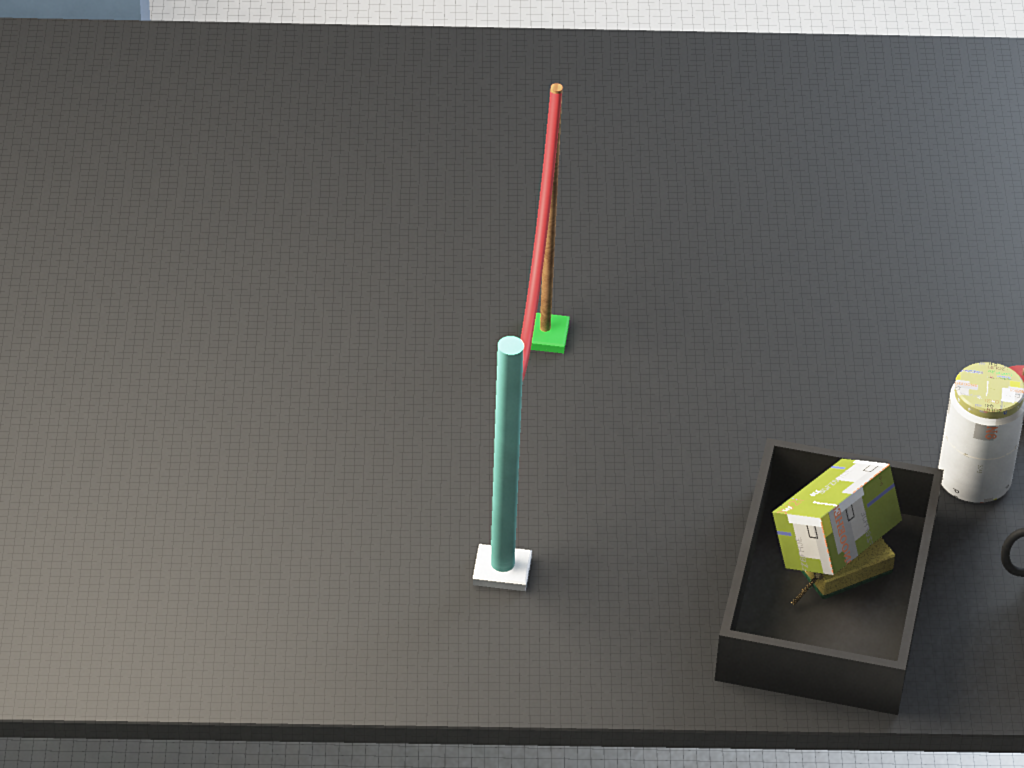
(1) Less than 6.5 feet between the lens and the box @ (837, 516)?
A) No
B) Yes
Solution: A
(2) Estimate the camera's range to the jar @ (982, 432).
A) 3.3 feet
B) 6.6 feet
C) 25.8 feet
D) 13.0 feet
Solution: D
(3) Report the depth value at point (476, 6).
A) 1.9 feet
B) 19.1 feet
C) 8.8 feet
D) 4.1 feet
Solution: B
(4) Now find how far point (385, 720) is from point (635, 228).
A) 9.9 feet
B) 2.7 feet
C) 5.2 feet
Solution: B
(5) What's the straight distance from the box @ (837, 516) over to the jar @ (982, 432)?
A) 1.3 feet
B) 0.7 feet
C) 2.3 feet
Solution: B
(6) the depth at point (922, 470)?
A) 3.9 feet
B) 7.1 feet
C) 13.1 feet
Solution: C
